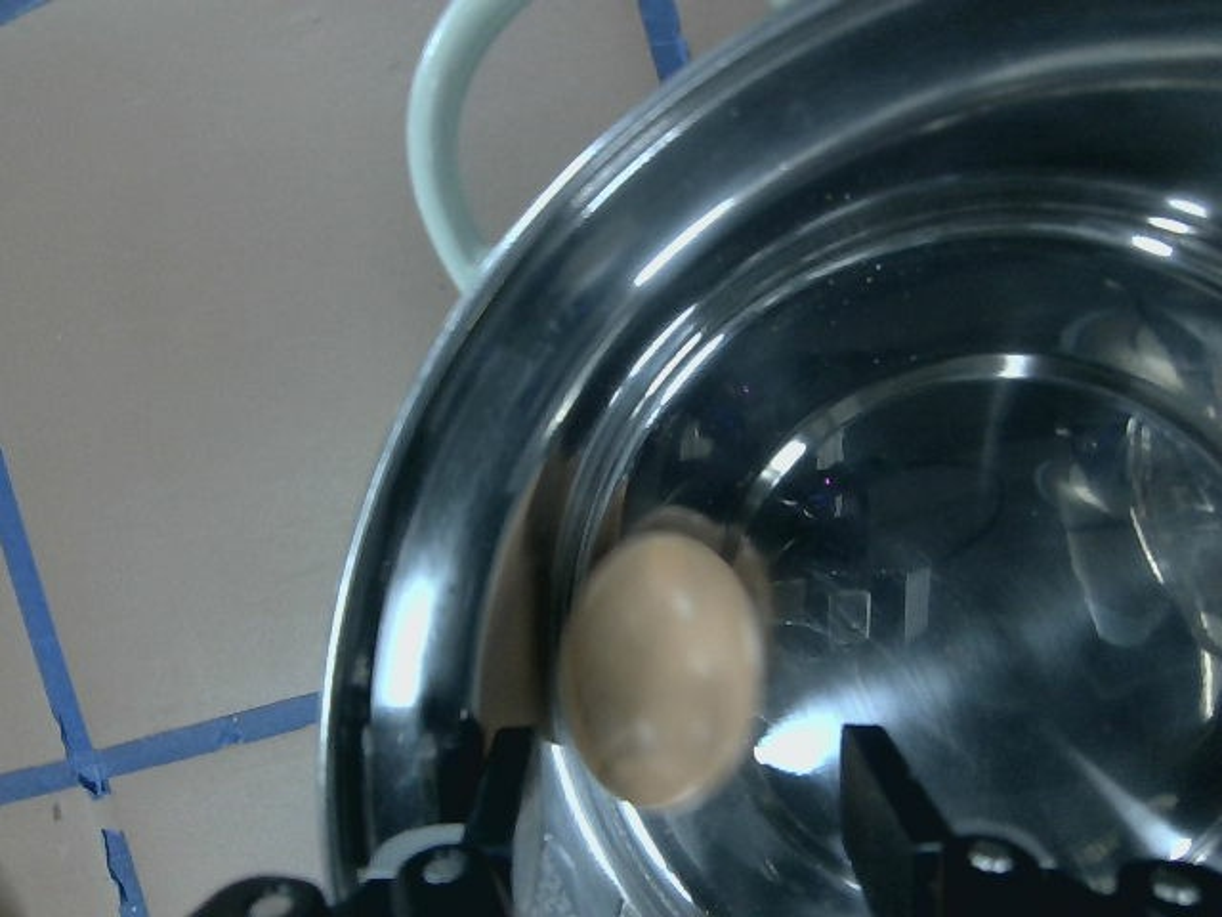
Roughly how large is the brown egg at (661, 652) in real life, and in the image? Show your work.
Real size ≈ 5.4 cm
Opposite edges: (653, 807), (668, 534)
Apparent size = √((668 - 653)² + (807 - 534)²) = 273 px
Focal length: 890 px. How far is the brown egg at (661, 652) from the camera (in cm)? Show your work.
Depth = focal length · real size / apparent size = 890 · 5.4 / 273 = 17.6 cm
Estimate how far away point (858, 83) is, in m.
0.128
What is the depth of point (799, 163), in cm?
13.6
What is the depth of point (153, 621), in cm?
27.8
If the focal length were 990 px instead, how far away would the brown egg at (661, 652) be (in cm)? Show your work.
Depth = focal length · real size / apparent size = 990 · 5.4 / 273 = 19.6 cm
